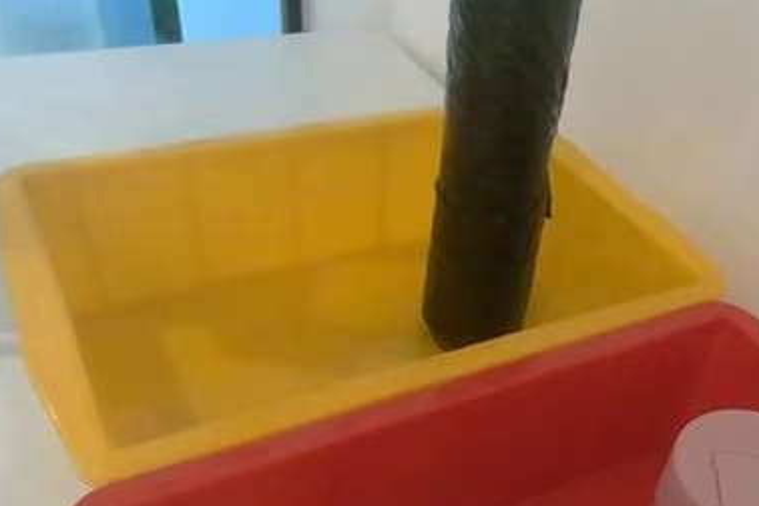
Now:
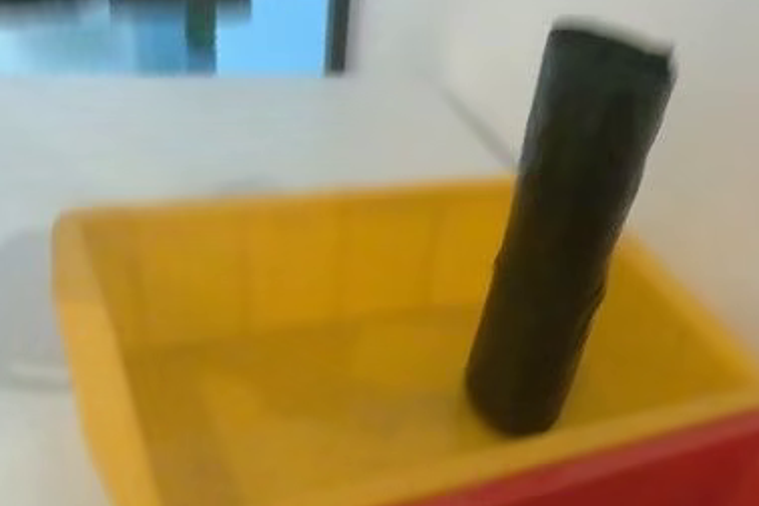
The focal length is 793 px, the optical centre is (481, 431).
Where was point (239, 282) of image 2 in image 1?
[191, 231]
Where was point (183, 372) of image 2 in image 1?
[144, 326]
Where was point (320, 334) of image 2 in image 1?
[278, 279]
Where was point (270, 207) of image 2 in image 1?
[211, 152]
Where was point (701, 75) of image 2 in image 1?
out of view
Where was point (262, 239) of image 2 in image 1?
[207, 186]
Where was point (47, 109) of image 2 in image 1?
out of view
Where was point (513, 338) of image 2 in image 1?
[461, 257]
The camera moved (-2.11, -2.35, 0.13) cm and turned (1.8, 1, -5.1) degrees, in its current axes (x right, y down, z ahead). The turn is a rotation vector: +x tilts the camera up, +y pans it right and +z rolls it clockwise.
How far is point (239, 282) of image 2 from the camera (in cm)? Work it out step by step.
Same point in image 1: (191, 231)
Lens distortion: small
With the camera's turn undone = (191, 231) rotated by (-1.8, -1, 5.1) degrees = (195, 231)
Disparity in y = 231 - 282 = -51 px
Pixels from centre = 231 - 431 = -200 px
Depth = (focal length * move down - pixels from centre * move ahead) / disparity = (793 * (-2.35) - (-200) * 0.13) / (-51) = (-1863.55 - (-26)) / (-51) = -1837.55 / (-51) = 36.0 cm
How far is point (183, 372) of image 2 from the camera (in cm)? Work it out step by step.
Same point in image 1: (144, 326)
Lens distortion: small
With the camera's turn undone = (144, 326) rotated by (-1.8, -1, 5.1) degrees = (139, 320)
Disparity in y = 320 - 372 = -52 px
Pixels from centre = 320 - 431 = -111 px
Depth = (focal length * move down - pixels from centre * move ahead) / disparity = (793 * (-2.35) - (-111) * 0.13) / (-52) = (-1863.55 - (-14.43)) / (-52) = -1849.12 / (-52) = 35.6 cm
